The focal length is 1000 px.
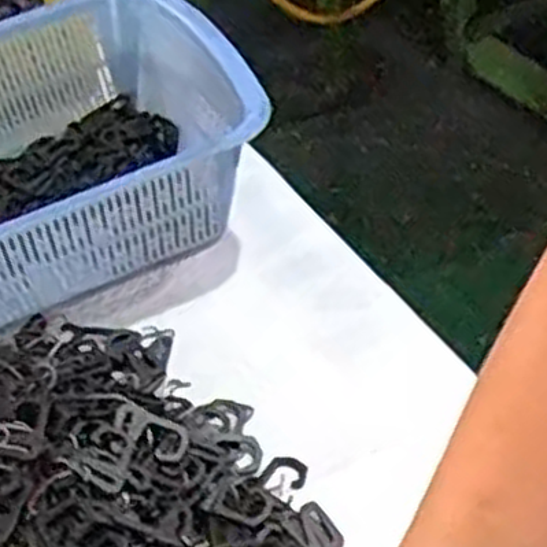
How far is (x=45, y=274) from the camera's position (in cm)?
64.0

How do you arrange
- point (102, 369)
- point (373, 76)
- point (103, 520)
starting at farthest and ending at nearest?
1. point (373, 76)
2. point (102, 369)
3. point (103, 520)

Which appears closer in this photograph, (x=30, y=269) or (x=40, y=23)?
(x=30, y=269)

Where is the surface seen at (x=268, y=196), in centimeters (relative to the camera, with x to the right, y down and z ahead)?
(-0.5, -5.5, 73.2)

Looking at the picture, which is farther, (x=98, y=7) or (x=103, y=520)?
(x=98, y=7)

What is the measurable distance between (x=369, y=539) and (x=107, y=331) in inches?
8.96

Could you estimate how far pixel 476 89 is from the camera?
6.632 ft

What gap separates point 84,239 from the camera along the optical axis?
0.632 m

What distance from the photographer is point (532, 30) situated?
204.1 cm

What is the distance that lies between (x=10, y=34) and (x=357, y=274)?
1.105 feet

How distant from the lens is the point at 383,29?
2002mm

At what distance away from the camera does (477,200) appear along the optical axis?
2028 mm

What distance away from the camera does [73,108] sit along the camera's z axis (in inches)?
33.46

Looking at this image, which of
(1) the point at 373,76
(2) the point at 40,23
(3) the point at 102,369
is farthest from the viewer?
(1) the point at 373,76

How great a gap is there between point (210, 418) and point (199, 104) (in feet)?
0.871

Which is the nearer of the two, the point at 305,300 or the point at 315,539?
the point at 315,539

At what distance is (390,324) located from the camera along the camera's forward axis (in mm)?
639

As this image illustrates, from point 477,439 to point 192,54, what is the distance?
48.8 cm

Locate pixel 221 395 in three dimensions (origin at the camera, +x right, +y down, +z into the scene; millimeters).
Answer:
(-32, 74, 597)

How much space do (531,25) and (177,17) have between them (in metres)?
1.443

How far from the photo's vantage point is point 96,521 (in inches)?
19.37

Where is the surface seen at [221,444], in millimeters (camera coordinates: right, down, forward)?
(-30, 97, 559)

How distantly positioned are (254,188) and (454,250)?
53.90 inches
